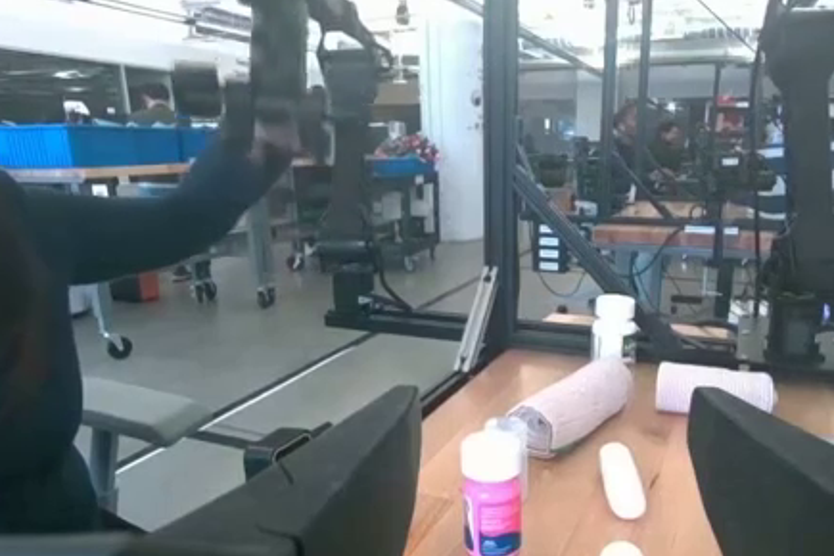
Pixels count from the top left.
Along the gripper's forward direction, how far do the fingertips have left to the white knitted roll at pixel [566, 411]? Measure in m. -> 0.367 m forward.
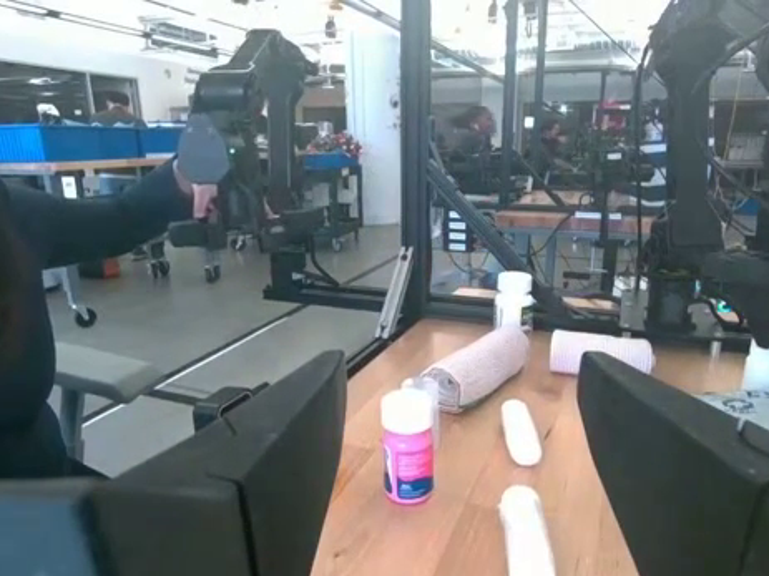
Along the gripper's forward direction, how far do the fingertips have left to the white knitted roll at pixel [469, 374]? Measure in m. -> 0.364 m forward.
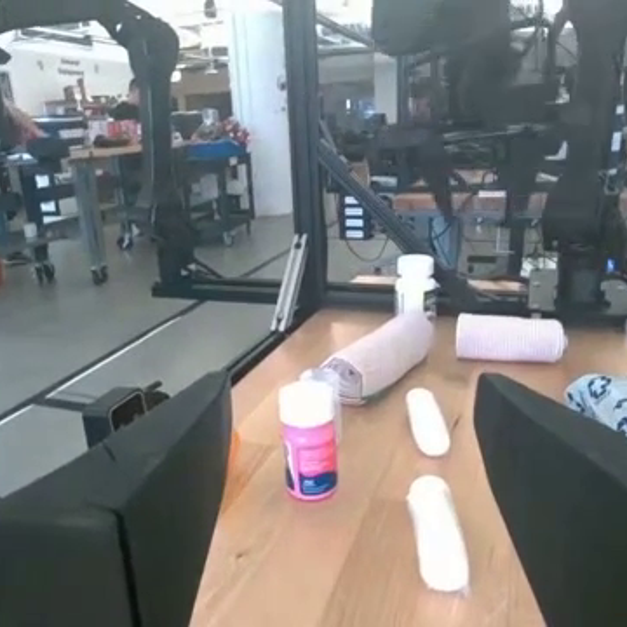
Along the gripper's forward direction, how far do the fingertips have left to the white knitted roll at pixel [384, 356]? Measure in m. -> 0.388 m forward.
